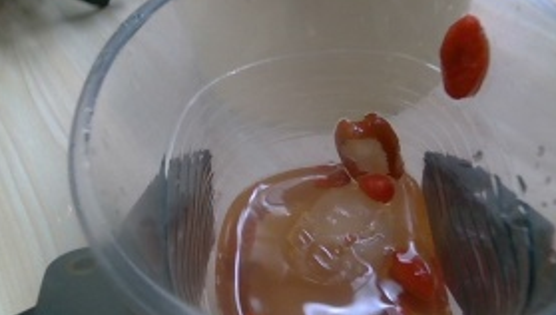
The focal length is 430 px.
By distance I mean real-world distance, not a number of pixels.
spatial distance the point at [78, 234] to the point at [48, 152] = 5.5 cm
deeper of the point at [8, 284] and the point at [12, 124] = The point at [12, 124]
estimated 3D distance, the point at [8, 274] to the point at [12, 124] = 8.9 cm
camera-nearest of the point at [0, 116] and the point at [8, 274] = The point at [8, 274]
